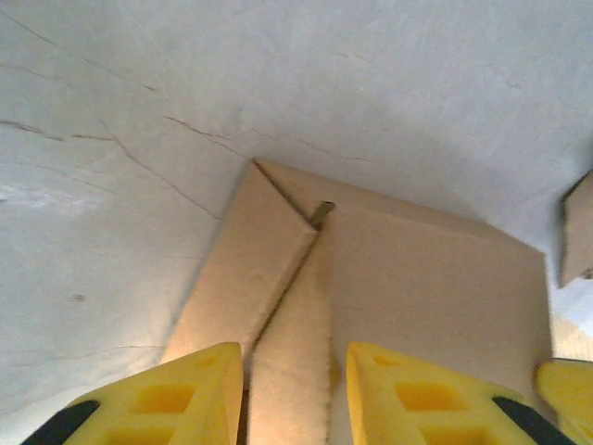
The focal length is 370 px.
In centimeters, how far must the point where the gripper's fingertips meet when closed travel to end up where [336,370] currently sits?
1.1

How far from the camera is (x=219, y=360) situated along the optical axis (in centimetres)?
7.8

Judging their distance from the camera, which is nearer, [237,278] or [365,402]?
[365,402]

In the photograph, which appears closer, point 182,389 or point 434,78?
point 182,389

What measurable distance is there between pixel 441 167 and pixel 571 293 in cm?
51.4

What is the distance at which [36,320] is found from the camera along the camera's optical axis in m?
0.12

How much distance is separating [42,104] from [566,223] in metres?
0.37

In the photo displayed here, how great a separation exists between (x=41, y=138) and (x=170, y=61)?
38 millimetres

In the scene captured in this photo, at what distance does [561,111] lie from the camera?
0.21 m

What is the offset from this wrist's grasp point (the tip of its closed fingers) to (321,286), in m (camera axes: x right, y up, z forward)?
(0.007, 0.018, 0.004)

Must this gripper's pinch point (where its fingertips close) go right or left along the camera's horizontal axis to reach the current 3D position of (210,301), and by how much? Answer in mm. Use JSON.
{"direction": "left", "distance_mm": 31}

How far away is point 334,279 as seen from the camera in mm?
95

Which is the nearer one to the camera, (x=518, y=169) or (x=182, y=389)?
(x=182, y=389)

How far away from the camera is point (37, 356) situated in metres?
0.13

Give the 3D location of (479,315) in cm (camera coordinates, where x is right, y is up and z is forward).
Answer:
(7.9, -3.8, 15.1)

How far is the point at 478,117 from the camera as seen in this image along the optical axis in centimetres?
17.4

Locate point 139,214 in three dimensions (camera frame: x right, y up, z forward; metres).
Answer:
(-0.049, 0.003, 0.118)

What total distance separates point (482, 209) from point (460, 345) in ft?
0.41

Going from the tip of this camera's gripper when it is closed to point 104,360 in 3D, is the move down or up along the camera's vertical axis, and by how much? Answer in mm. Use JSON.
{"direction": "down", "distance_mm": 21}

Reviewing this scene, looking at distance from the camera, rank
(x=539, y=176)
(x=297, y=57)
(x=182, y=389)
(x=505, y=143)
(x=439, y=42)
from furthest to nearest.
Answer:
(x=539, y=176) → (x=505, y=143) → (x=439, y=42) → (x=297, y=57) → (x=182, y=389)

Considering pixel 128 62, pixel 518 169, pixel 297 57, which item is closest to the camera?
pixel 128 62

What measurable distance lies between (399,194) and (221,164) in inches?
3.80

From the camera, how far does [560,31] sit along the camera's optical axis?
0.542 feet

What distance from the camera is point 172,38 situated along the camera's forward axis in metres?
0.09

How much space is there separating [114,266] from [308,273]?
7.0cm

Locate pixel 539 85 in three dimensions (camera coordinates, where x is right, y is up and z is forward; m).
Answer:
(0.126, 0.070, 0.183)

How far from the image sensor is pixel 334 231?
0.10m
